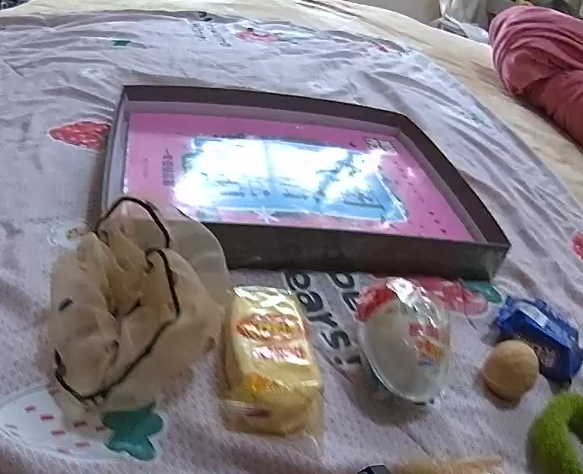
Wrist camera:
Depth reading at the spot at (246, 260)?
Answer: Approximately 0.303 m.
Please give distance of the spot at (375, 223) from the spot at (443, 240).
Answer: Approximately 0.064 m.
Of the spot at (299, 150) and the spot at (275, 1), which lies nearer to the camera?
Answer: The spot at (299, 150).
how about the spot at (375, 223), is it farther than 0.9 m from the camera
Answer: No.
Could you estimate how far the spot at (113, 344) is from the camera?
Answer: Approximately 0.190 m.
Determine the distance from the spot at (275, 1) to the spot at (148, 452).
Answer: Approximately 1.332 m.
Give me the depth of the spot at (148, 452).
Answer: Approximately 0.180 m.
